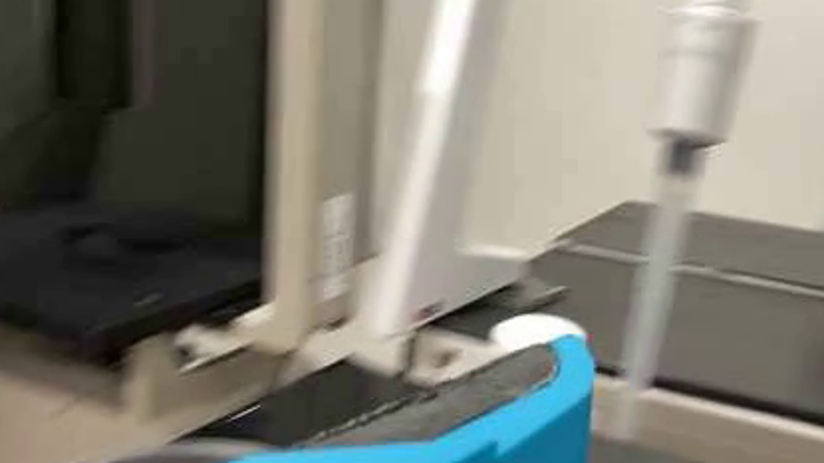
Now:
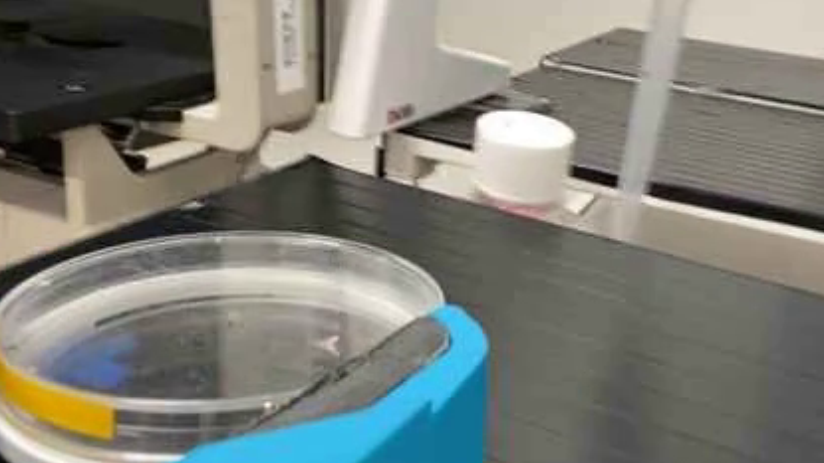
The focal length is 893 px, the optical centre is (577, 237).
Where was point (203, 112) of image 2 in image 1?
[254, 316]
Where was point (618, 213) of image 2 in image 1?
[622, 407]
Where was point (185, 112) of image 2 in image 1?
[239, 316]
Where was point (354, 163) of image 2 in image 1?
[385, 355]
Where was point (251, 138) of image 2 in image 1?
[293, 339]
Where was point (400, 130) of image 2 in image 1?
[427, 324]
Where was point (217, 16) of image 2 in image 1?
[274, 238]
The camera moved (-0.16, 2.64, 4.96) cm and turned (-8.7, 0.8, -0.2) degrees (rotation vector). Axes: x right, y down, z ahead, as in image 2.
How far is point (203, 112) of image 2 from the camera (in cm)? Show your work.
Same point in image 1: (254, 316)
Lens distortion: small
Corrected for the turn = (254, 316) rotated by (8.7, -0.8, 0.2) degrees = (240, 179)
Shift in y = 179 − 112 = 67 px
Pixels from centre = 179 − 237 = -58 px
Depth = (focal length × move down − pixels from centre × move ahead) / shift = (893 × 2.64 − (-58) × 4.96) / 67 = (2357.52 − (-287.68)) / 67 = 2645.2 / 67 = 39.5 cm
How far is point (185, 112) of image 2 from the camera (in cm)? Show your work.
Same point in image 1: (239, 316)
Lens distortion: small
Corrected for the turn = (239, 316) rotated by (8.7, -0.8, 0.2) degrees = (225, 179)
Shift in y = 179 − 112 = 67 px
Pixels from centre = 179 − 237 = -58 px
Depth = (focal length × move down − pixels from centre × move ahead) / shift = (893 × 2.64 − (-58) × 4.96) / 67 = (2357.52 − (-287.68)) / 67 = 2645.2 / 67 = 39.5 cm
